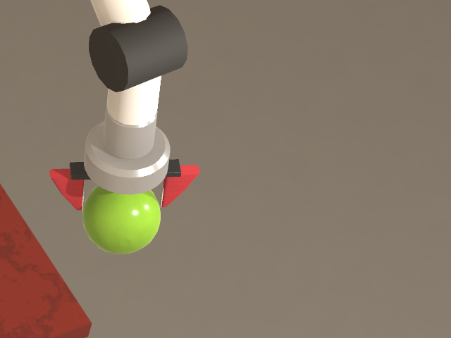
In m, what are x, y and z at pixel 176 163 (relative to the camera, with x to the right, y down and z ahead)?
(-0.044, -0.005, 1.672)

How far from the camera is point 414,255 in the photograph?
3195 millimetres

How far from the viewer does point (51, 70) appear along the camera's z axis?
3294 millimetres

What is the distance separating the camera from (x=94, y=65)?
1563mm

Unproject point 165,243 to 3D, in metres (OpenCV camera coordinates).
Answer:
(-0.100, 0.126, 3.094)

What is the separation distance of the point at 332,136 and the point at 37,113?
0.54m

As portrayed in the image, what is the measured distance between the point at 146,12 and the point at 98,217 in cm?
22.2

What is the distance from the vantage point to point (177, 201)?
315.9 cm

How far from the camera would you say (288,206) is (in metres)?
3.21

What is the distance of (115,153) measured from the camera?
162.0cm

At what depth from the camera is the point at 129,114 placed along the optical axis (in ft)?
5.20

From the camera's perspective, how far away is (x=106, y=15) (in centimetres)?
154.1

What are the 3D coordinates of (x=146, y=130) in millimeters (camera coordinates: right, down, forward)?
(-68, -33, 1603)

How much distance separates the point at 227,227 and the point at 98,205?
4.859ft

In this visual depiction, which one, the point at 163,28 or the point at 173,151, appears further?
the point at 173,151

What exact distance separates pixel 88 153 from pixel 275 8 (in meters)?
1.93

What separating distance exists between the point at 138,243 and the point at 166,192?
0.05 meters

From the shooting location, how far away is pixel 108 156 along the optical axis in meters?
1.62

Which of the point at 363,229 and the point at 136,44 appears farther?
the point at 363,229

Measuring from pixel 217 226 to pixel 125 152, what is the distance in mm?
1533

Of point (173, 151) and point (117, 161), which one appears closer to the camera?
point (117, 161)
